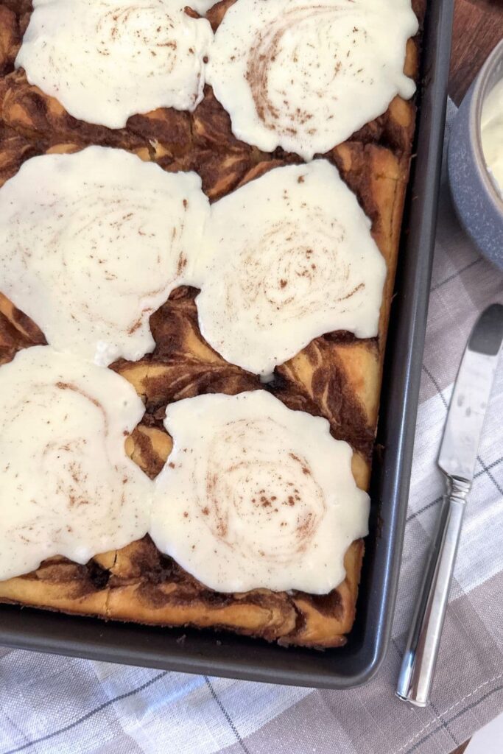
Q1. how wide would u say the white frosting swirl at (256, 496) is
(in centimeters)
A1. 8.9

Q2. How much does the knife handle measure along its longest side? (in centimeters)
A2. 9.6

